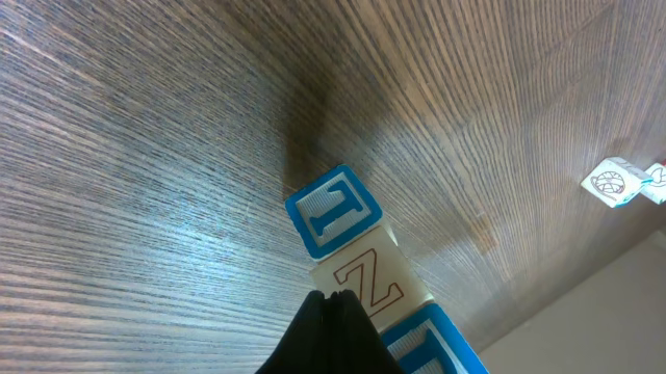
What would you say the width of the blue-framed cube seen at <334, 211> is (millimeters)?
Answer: 29 millimeters
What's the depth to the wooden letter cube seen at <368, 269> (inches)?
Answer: 4.2 inches
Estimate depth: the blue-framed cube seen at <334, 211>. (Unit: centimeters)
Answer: 12.0 centimeters
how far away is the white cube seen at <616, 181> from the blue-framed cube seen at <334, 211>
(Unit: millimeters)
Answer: 272 millimeters
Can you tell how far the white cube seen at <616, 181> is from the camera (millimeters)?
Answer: 269 millimeters
